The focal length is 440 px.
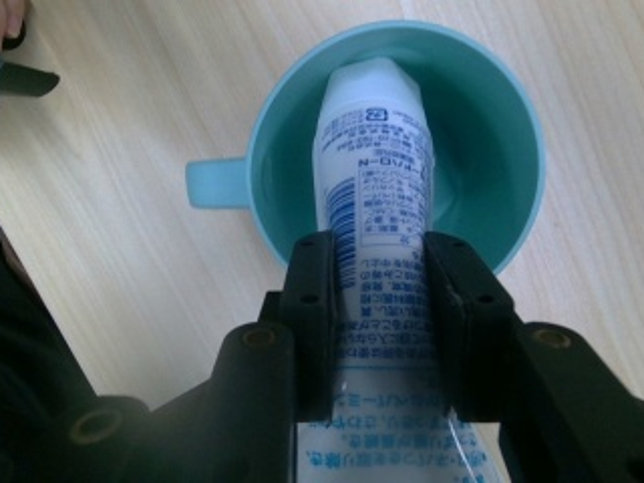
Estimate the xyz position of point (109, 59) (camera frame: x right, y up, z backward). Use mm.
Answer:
(-115, 99, -240)

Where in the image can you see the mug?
(479,147)

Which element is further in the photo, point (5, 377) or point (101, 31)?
point (5, 377)

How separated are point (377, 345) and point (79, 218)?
234 mm

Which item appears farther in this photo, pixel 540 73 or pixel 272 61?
pixel 272 61

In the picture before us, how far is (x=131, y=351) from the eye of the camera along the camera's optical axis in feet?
0.891

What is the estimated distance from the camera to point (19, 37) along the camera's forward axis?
23.9cm

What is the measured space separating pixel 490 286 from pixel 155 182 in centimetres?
21.3

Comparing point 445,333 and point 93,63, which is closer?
point 445,333

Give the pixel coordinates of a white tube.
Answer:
[377, 192]

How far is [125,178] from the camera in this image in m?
0.251

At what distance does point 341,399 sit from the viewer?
83mm

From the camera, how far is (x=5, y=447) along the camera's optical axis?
32.9 centimetres

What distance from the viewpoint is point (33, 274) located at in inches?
10.75

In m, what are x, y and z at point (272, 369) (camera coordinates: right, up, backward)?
(-0.007, -0.019, -0.064)

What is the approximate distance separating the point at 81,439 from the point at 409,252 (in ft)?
0.217

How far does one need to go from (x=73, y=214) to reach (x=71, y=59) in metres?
0.086

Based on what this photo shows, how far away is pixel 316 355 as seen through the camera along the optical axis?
0.077 m

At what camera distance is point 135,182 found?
0.822 ft
